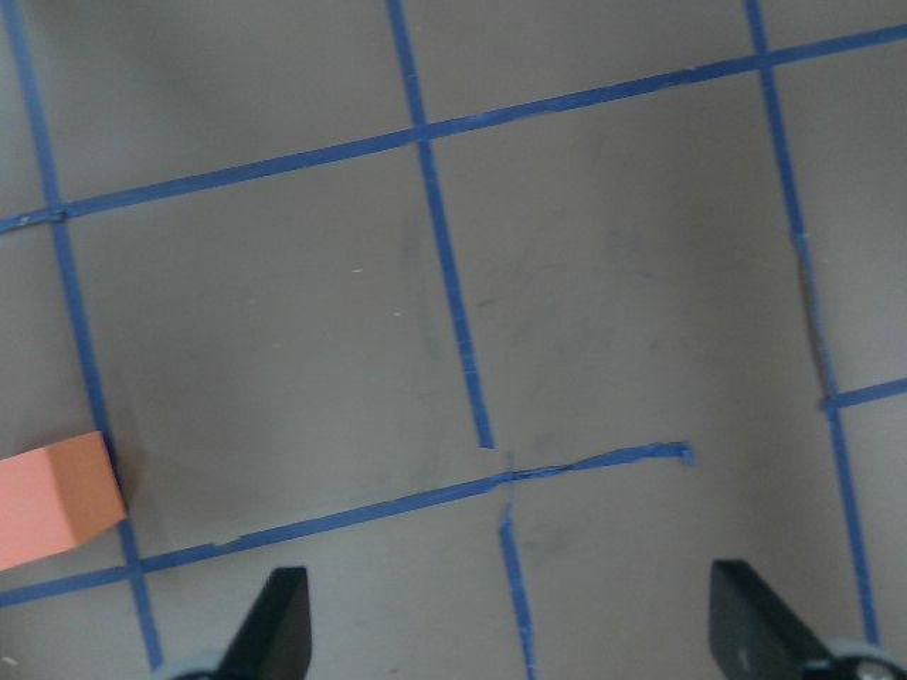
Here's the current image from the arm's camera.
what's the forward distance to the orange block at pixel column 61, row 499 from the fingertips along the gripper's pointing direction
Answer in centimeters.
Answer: approximately 20.7 cm
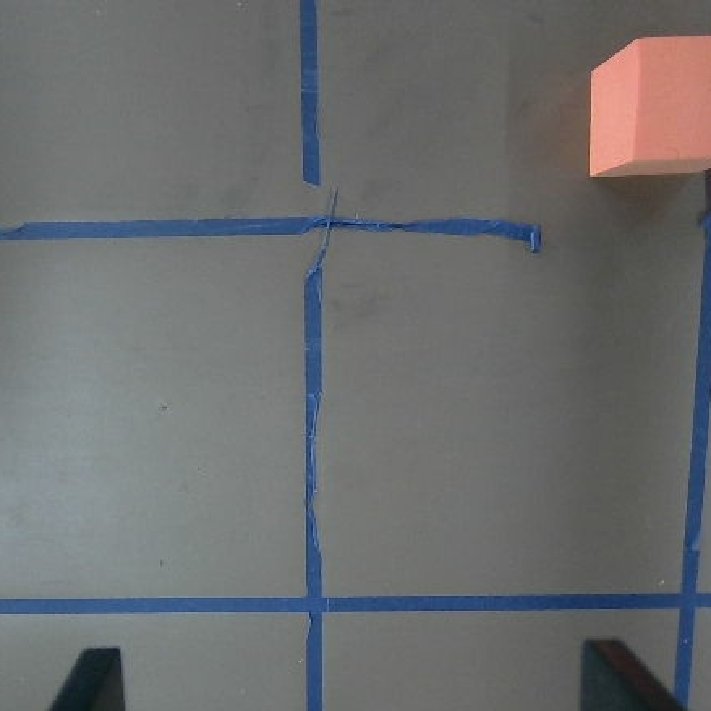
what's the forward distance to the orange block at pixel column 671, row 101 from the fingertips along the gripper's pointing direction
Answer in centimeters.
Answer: approximately 24.2 cm
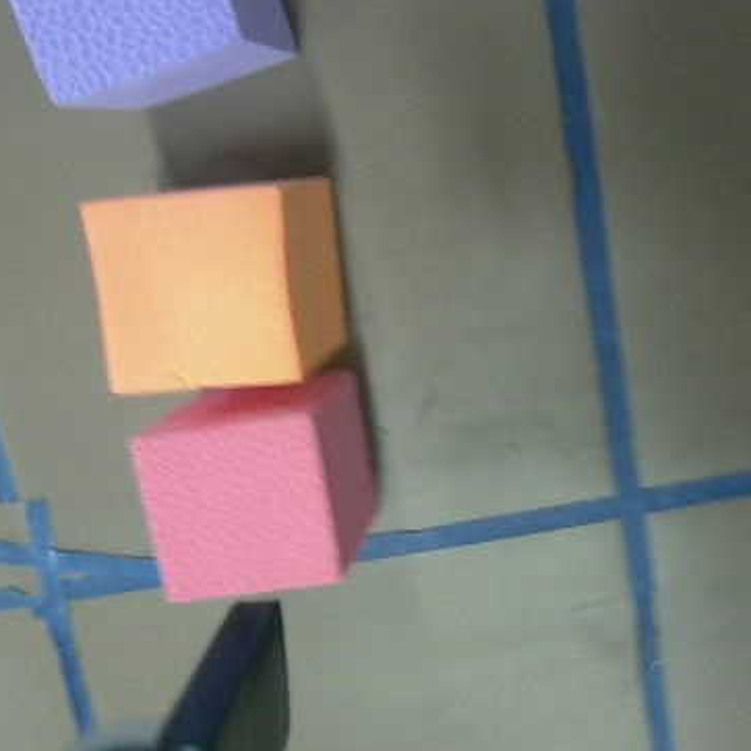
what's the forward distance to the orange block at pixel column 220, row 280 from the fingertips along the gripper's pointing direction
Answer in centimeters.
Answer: approximately 13.7 cm
